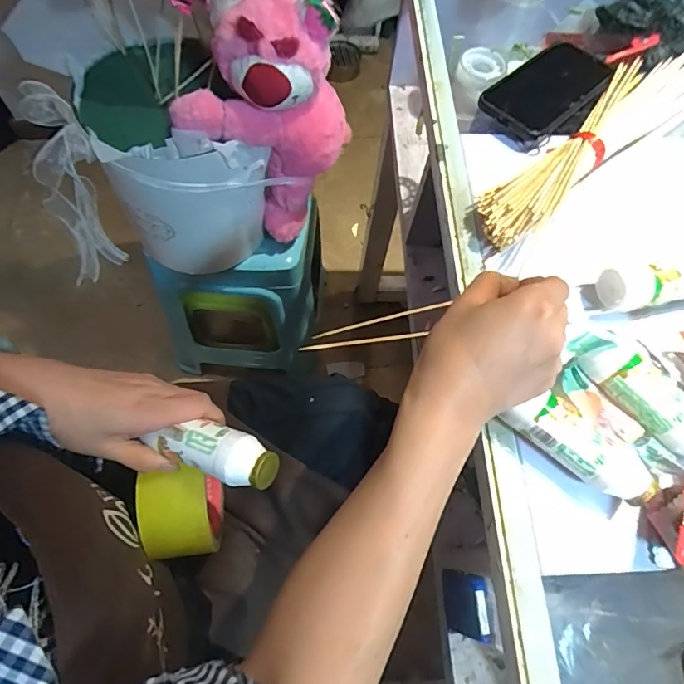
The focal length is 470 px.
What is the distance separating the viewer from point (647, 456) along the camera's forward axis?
1.102 feet

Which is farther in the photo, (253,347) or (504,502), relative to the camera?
(253,347)

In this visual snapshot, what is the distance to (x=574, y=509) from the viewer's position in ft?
1.090

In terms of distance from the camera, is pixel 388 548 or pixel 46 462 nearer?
pixel 388 548

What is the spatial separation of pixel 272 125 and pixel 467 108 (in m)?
0.282

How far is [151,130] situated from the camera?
2.110 ft

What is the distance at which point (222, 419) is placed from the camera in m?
0.368

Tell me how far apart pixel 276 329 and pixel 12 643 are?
2.656ft

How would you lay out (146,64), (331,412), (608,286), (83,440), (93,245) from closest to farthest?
(83,440) → (608,286) → (331,412) → (146,64) → (93,245)

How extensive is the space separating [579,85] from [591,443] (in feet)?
1.245

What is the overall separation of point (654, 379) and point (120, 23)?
74.3 cm

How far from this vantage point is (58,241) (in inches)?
49.46

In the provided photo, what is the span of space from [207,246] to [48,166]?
0.223 meters

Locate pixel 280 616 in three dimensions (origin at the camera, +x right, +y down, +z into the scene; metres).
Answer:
(-0.035, 0.157, 0.270)

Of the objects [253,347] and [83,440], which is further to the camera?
[253,347]

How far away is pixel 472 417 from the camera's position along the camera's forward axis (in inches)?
10.67

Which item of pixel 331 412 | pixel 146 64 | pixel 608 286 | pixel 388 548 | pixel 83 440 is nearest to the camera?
pixel 388 548

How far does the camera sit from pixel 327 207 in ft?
4.596

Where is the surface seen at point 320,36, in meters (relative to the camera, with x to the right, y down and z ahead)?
(-0.024, -0.338, 0.523)

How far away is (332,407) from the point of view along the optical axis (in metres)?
0.457

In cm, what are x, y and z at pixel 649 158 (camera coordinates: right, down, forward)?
(30.7, -18.4, 47.1)

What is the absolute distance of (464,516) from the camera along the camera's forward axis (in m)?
0.473

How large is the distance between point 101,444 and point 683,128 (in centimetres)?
65.7
